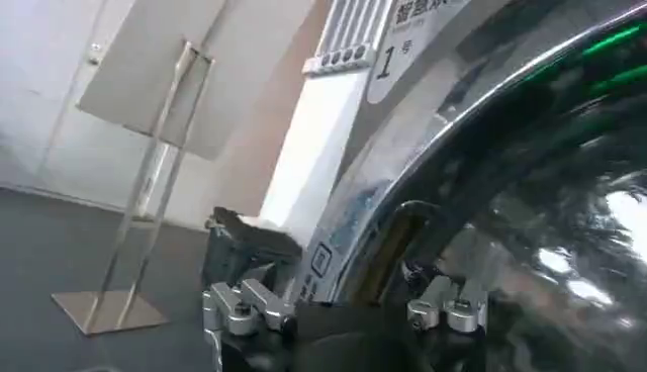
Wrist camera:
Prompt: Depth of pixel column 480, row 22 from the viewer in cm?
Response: 22 centimeters

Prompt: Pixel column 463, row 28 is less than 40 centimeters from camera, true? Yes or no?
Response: Yes

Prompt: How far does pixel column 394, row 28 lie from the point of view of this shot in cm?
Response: 30 centimeters

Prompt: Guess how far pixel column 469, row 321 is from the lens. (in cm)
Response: 14 centimeters

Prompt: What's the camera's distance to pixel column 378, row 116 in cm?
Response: 29 centimeters

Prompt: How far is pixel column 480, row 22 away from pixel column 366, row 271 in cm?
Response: 18 centimeters

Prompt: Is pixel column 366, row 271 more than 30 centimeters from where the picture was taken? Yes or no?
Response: No

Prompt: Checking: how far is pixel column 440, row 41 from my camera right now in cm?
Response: 24 centimeters

